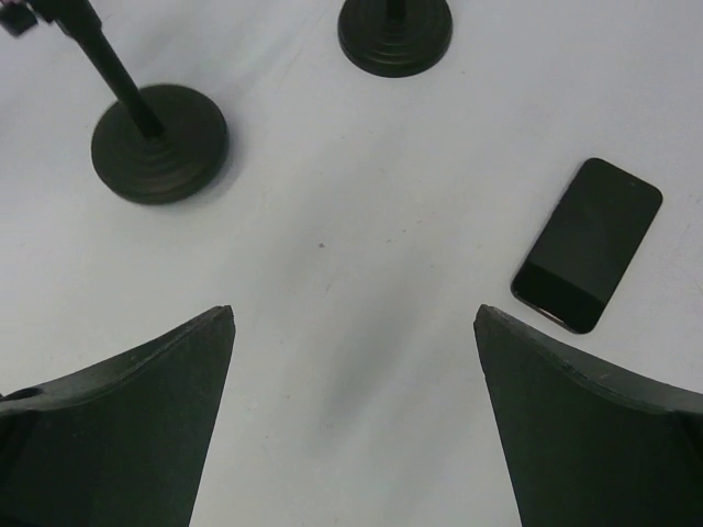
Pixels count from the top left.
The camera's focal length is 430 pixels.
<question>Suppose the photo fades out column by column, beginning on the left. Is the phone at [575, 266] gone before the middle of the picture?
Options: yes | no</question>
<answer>no</answer>
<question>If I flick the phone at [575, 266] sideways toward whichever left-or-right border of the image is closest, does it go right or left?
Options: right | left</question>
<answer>right</answer>
